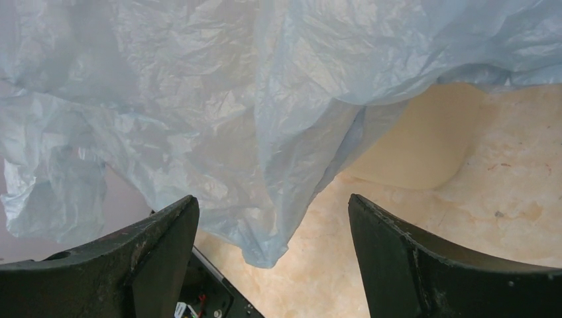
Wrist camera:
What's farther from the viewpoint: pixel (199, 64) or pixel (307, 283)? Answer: Pixel (307, 283).
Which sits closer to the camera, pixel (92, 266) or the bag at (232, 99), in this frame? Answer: Pixel (92, 266).
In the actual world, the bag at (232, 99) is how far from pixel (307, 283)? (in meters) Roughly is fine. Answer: About 0.31 metres.
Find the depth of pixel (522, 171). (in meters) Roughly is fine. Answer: About 0.30 metres.
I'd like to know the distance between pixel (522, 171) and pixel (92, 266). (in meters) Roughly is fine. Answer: About 0.38 metres.
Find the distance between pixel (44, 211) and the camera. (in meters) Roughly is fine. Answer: About 0.23 metres.
